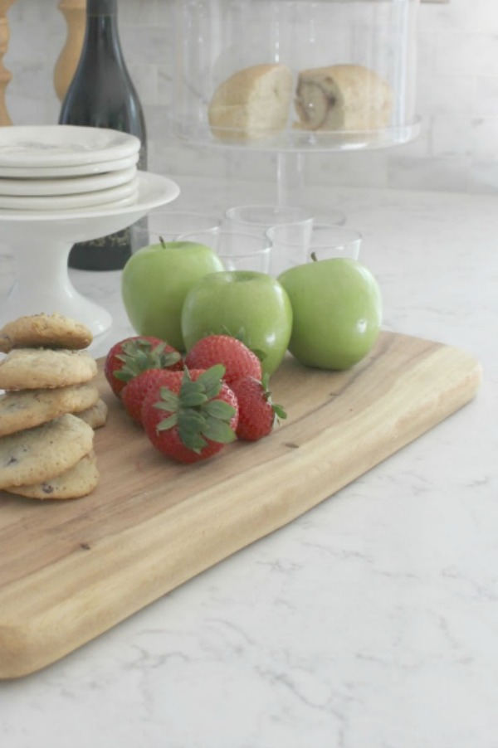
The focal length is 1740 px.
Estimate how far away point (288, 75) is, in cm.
158.5
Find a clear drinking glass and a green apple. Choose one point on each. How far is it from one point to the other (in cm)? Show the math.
Clear drinking glass: at (309, 244), depth ~ 136.9 cm
Green apple: at (333, 312), depth ~ 118.2 cm
Offset across the image ~ 6.1 cm
Depth offset = 136.9 - 118.2 = 18.7 cm
Distance = sqrt(offset across the image**2 + depth offset**2) = sqrt(6.1**2 + 18.7**2) = 19.7 cm
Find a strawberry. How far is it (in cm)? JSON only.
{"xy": [191, 414], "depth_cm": 103.2}
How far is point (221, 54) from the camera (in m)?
1.610
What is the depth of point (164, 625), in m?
0.943
